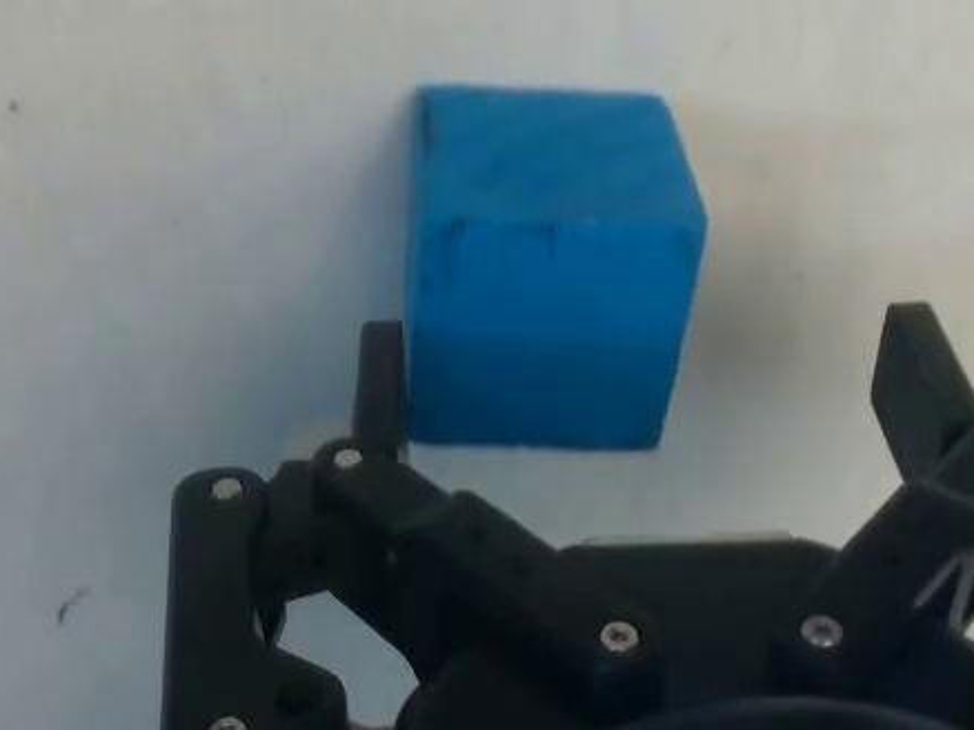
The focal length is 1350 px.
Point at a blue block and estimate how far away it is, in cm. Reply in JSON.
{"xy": [557, 232], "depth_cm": 22.7}
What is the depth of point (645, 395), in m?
0.25
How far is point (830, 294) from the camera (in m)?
0.29
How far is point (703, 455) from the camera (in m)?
0.32
